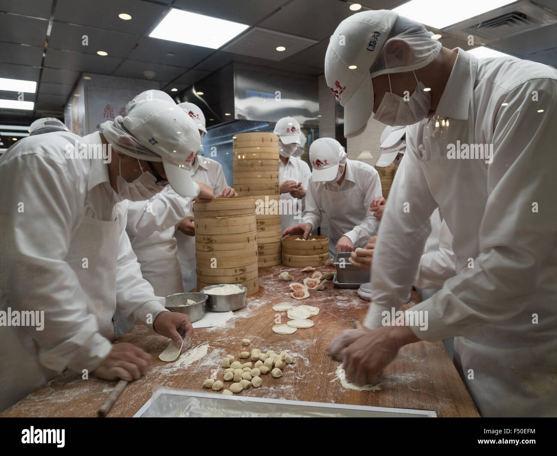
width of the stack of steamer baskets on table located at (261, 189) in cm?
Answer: 24
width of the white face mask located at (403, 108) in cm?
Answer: 15
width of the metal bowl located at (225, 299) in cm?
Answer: 14
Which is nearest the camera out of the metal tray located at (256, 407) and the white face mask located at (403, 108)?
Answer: metal tray
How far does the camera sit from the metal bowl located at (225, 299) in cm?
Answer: 147
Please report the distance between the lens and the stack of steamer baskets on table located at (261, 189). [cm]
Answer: 222
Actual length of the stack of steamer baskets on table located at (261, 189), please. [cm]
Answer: 75
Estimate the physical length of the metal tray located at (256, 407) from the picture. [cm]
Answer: 59
